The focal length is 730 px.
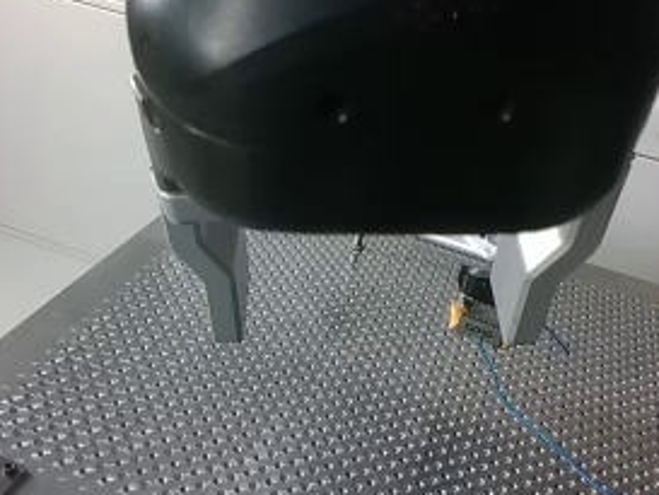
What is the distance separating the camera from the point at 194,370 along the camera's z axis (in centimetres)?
71.7

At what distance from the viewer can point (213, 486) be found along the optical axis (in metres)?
0.598

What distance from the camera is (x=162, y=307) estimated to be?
2.606 ft

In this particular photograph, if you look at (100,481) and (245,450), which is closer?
(100,481)

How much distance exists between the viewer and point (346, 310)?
85.3cm

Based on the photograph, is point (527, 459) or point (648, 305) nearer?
point (527, 459)

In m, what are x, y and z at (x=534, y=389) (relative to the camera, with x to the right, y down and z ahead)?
(0.221, 0.154, 0.787)

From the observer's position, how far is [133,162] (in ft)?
5.850

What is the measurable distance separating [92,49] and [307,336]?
3.785 ft

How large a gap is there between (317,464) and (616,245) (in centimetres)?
107.2

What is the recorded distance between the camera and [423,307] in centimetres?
88.8

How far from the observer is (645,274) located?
1508mm

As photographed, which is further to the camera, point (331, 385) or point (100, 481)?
point (331, 385)

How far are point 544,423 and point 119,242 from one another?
141.6 cm

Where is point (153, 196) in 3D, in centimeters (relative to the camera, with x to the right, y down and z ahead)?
(-43.4, -12.4, 181.1)

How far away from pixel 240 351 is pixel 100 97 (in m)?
1.166

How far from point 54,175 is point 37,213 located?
0.147m

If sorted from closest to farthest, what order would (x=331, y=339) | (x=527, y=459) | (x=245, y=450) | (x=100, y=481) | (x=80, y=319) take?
(x=100, y=481) < (x=245, y=450) < (x=527, y=459) < (x=80, y=319) < (x=331, y=339)

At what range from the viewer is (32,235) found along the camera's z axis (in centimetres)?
201.0

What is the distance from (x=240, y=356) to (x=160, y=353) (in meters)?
0.080

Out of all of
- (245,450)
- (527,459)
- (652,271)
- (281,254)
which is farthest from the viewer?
(652,271)

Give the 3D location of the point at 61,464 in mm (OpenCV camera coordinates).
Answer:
(-218, 177, 589)

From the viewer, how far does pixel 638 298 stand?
1001 mm
